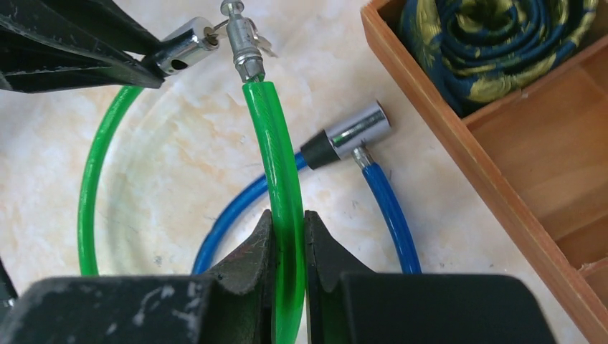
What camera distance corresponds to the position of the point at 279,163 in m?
0.117

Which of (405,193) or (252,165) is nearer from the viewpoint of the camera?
(405,193)

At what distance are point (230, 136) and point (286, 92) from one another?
5.7 cm

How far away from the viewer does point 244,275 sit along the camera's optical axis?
0.074 m

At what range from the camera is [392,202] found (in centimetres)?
20.0

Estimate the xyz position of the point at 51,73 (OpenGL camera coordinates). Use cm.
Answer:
(-14.4, 5.7, -17.5)

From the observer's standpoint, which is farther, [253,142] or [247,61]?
[253,142]

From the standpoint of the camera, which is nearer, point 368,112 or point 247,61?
point 247,61

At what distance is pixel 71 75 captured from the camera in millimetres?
182

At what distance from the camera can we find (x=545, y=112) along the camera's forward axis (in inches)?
7.26

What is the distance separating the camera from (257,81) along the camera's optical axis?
11.8 cm

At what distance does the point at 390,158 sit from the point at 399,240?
56mm

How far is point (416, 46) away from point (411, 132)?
6.4 cm

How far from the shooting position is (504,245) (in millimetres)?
191

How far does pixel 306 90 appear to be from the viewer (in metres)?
0.233

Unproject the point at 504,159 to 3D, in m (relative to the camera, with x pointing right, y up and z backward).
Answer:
(0.124, 0.009, -0.190)

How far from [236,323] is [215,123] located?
0.224 m

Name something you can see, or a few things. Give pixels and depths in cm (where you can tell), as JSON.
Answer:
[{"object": "wooden compartment tray", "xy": [459, 143], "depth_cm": 16.2}, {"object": "green cable", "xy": [276, 158]}]
